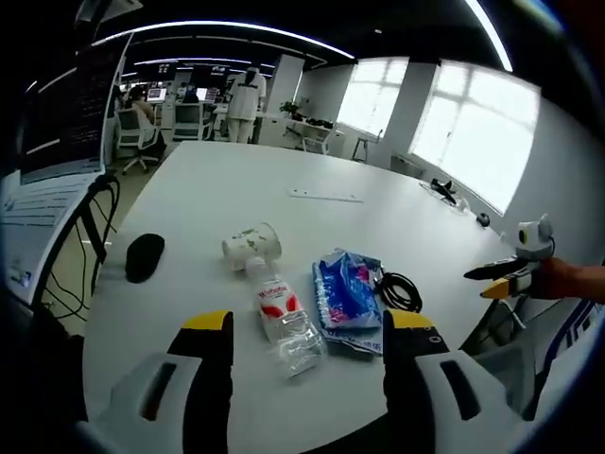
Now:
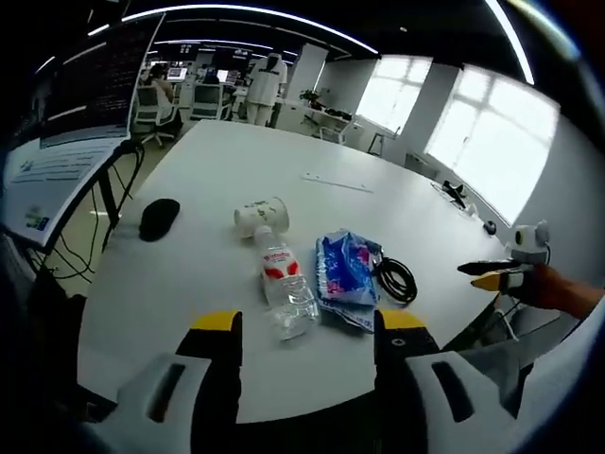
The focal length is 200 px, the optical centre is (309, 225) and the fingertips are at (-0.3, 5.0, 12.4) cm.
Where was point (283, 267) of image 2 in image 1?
[281, 303]
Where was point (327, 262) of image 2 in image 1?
[327, 288]
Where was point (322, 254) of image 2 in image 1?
[321, 280]
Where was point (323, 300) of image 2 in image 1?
[328, 330]
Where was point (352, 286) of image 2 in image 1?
[356, 312]
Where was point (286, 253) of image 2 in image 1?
[283, 286]
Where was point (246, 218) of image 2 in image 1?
[235, 249]
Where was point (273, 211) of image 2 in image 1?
[263, 239]
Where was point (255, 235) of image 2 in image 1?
[247, 267]
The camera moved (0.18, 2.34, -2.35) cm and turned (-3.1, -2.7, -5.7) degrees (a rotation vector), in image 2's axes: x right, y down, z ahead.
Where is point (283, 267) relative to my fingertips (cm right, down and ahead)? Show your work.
Match in image 1: (281, 303)
Lens distortion: too large to triangulate
Estimated depth ≈ 25.5 cm
Right of the camera = (x - centre x) · depth / focal length = (283 - 309) · 25.5 / 200 = -3.3 cm
Down from the camera = (y - centre y) · depth / focal length = (267 - 225) · 25.5 / 200 = 5.4 cm
Offset = (right, down, depth) - fingertips = (-3.3, 5.4, 25.5) - (-0.3, 5.0, 12.4) = (-3.0, 0.4, 13.1) cm
Between the fingers? no
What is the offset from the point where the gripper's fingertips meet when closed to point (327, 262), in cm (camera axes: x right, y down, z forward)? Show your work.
Match in image 1: (327, 288)
Lens distortion: too large to triangulate
Estimated depth ≈ 33.5 cm
Right of the camera = (x - centre x) · depth / focal length = (327 - 309) · 33.5 / 200 = 3.0 cm
Down from the camera = (y - centre y) · depth / focal length = (262 - 225) · 33.5 / 200 = 6.2 cm
Offset = (right, down, depth) - fingertips = (3.0, 6.2, 33.5) - (-0.3, 5.0, 12.4) = (3.3, 1.2, 21.1) cm
Between the fingers? no
